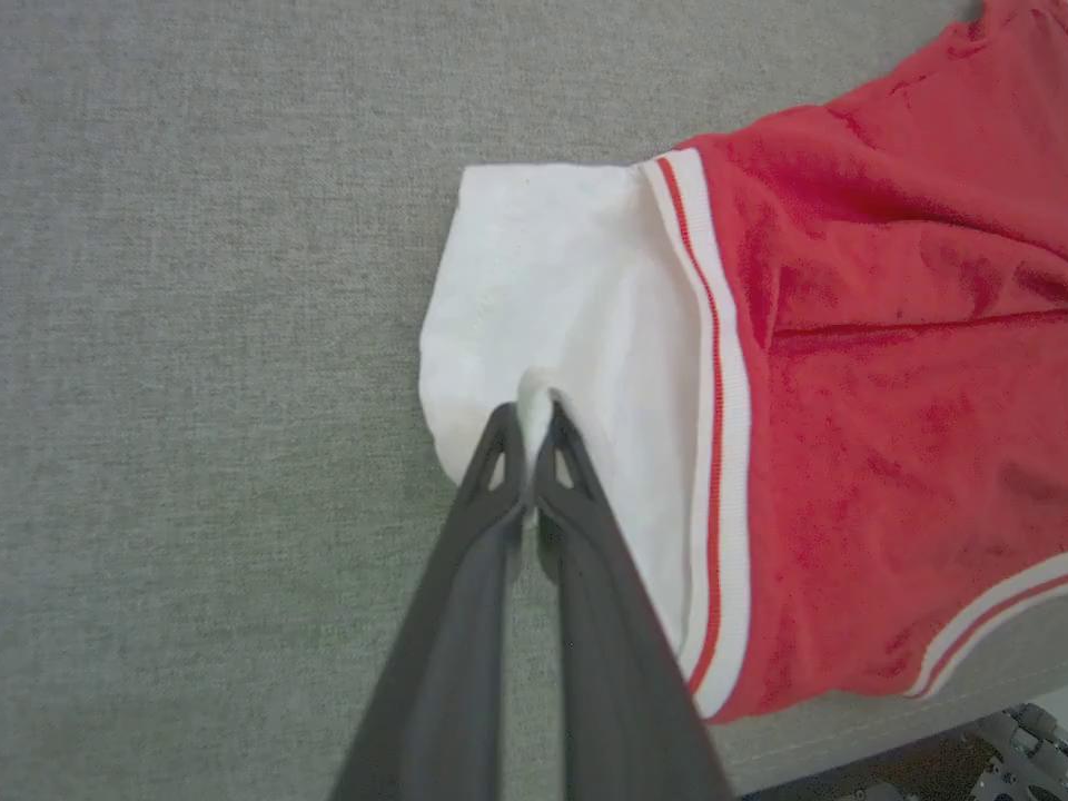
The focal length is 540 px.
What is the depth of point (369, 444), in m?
0.140
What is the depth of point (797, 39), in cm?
20.3
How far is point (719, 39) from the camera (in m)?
0.192
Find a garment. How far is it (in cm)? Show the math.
Location: (860, 315)
Edge pixels: (766, 118), (947, 677)
Size in pixels = √((947 - 766)² + (677 - 118)²) = 588 px
True size ≈ 20.2 cm
Distance = focal length × true size / size in pixels = 540 × 20.2 / 588 = 18.6 cm
